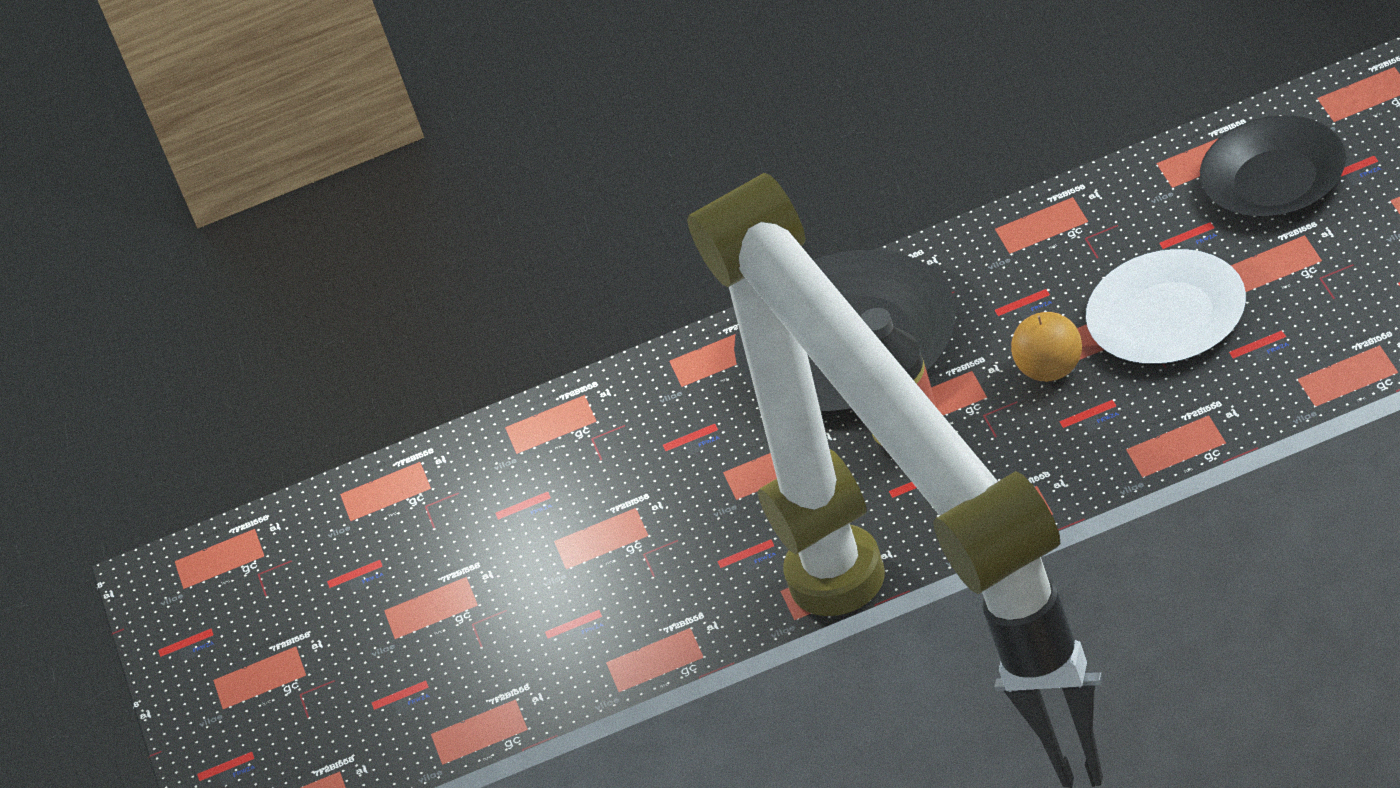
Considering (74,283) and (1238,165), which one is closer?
(1238,165)

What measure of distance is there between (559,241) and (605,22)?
1.456 feet

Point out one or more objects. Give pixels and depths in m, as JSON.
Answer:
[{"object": "plate", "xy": [1272, 165], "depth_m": 4.243}]

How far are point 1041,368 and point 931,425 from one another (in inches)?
26.53

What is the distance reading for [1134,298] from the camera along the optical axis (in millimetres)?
4158

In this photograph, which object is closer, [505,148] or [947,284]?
[947,284]

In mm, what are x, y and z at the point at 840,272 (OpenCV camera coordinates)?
(140, -121, 4269)

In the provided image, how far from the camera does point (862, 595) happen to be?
3.95 metres

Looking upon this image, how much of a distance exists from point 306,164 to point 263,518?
172.4cm

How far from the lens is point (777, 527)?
3923mm

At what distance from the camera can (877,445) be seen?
4.09 meters

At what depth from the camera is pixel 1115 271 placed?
13.694 feet

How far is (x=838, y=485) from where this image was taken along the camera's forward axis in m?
3.89

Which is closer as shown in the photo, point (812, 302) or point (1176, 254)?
point (812, 302)

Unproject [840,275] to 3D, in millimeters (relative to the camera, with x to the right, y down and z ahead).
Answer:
(140, -118, 4267)

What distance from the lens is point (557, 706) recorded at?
3967mm

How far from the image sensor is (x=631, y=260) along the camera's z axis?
18.566 feet

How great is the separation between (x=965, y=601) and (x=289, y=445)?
6.871ft
